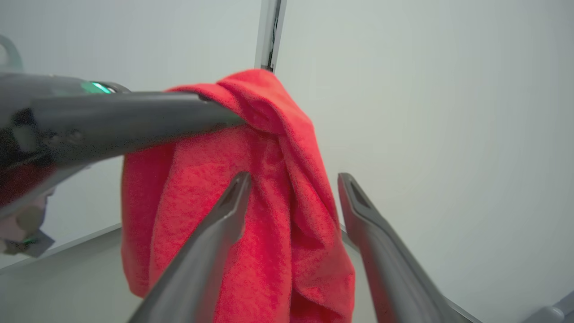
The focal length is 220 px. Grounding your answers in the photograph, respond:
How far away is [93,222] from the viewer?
21.47 inches

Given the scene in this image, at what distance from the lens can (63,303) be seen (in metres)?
0.47

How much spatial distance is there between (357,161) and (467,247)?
0.34 metres

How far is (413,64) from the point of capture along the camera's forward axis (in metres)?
0.50

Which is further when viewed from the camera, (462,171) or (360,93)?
(360,93)

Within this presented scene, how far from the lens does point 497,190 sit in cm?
46.2

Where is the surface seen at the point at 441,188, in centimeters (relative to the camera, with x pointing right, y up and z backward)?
(37.9, -6.8, -53.1)

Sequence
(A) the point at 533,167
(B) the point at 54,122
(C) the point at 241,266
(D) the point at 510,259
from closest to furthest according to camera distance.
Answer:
(B) the point at 54,122 < (C) the point at 241,266 < (A) the point at 533,167 < (D) the point at 510,259

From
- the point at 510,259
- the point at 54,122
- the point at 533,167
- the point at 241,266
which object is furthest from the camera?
the point at 510,259

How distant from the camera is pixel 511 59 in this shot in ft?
1.30

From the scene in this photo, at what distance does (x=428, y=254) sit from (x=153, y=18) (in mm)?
870

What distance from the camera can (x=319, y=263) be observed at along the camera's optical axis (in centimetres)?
10.9

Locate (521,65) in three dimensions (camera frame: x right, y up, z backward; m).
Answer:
(0.442, 0.179, -0.390)

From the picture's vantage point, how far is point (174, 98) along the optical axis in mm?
89

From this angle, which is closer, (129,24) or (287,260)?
(287,260)

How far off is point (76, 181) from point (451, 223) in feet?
2.90

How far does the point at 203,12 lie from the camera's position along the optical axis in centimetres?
50.9

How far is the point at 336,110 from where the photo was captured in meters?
0.66

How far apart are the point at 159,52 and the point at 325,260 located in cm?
56.0

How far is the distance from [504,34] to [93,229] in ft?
3.33

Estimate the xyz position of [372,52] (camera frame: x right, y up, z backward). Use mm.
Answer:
(217, 272, -549)

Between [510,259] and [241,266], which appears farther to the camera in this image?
[510,259]

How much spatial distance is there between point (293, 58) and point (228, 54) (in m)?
0.21
